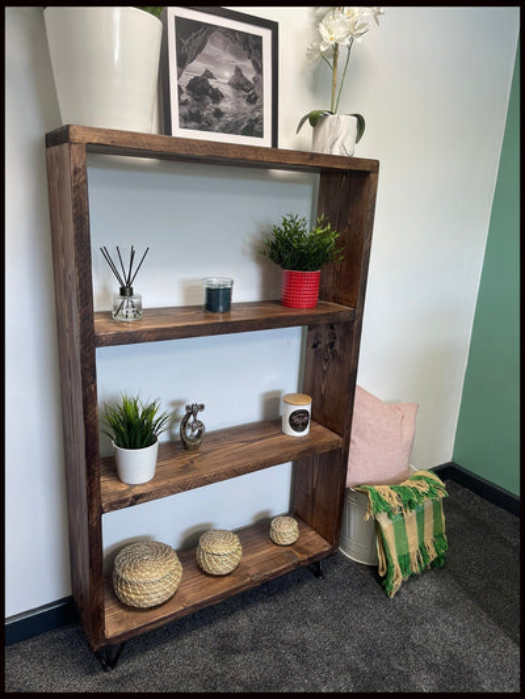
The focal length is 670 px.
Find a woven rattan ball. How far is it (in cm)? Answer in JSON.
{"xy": [146, 573], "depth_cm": 196.4}
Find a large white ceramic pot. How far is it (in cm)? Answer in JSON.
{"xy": [105, 64], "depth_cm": 156.6}
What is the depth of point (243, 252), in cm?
211.2
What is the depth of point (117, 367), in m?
1.969
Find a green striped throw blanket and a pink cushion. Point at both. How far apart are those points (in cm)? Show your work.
Green striped throw blanket: pixel (407, 526), depth ≈ 230.5 cm
Pink cushion: pixel (379, 441), depth ≈ 239.9 cm
Difference across the image ≈ 29.0 cm
Depth difference = 239.9 - 230.5 = 9.4 cm
Distance = √(difference across the image² + depth difference²) = √(29.0² + 9.4²) = 30.5 cm
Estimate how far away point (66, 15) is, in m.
1.546
